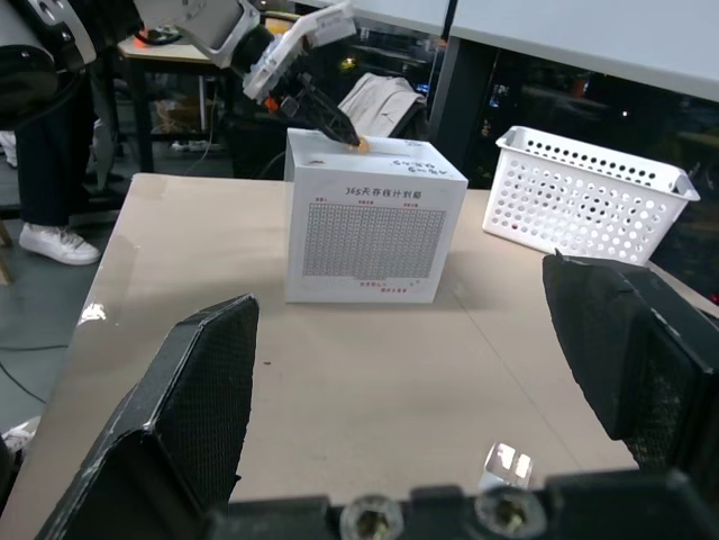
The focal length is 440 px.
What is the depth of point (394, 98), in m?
1.44
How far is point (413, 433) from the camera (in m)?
0.35
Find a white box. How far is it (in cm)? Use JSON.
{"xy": [373, 222], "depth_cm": 43.8}
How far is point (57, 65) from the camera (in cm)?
30.6
